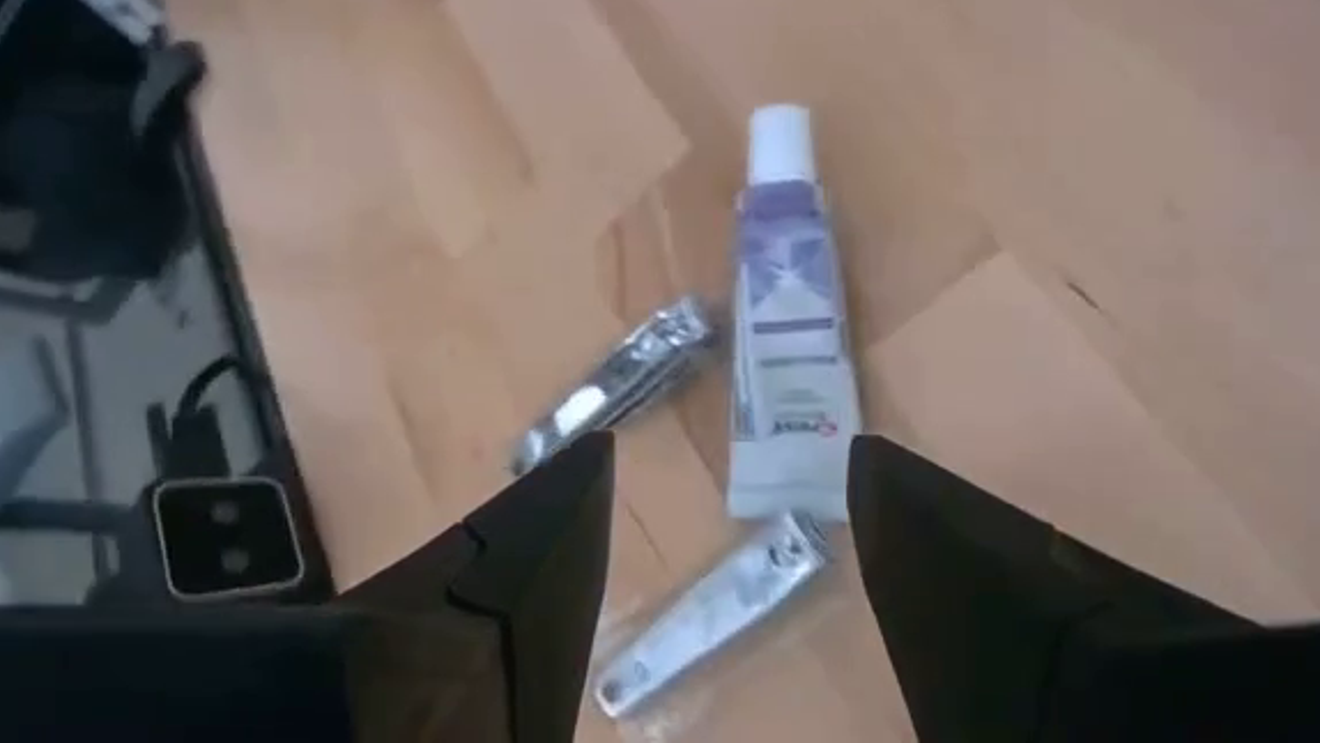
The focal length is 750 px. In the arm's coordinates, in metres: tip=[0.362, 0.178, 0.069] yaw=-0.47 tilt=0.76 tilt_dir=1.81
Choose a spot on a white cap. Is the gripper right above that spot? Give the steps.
White cap: pixel (780, 155)
Going straight down, the gripper lands at: (893, 468)
Gap right in the picture ≈ -0.019 m
Gap up in the picture ≈ 0.075 m
Picture right, in the arm's axes = (cos(yaw), sin(yaw)) = (cos(-0.47), sin(-0.47)) = (0.892, -0.453)
Picture up, in the arm's axes = (-sin(yaw), cos(yaw)) = (0.453, 0.892)
Move = gap right × picture right + gap up × picture up = -0.019 × (0.892, -0.453) + 0.075 × (0.453, 0.892) = (0.017, 0.076) m
New position = tip + move = (0.362, 0.178) + (0.017, 0.076) = (0.379, 0.254) m
Distance to move = √(0.017² + 0.076²) = 0.078 m
Lined up (within 0.02 m)? 0.078 ≥ 0.02, so no
